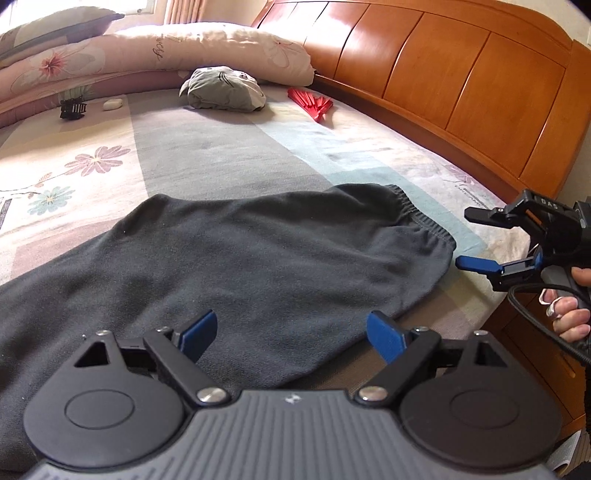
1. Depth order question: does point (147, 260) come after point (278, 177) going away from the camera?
no
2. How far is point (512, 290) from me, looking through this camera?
24.9 cm
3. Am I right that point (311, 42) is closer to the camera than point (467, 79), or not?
no
